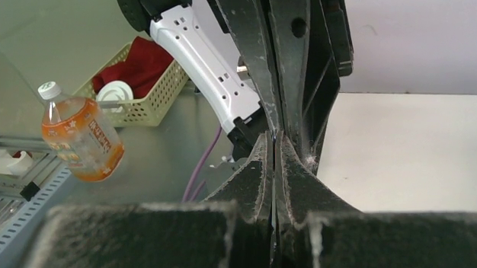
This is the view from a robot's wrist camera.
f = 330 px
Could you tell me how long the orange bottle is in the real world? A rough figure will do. The length of the orange bottle is about 0.20 m.
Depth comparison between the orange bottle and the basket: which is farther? Of the orange bottle and the basket, the one farther from the camera is the basket.
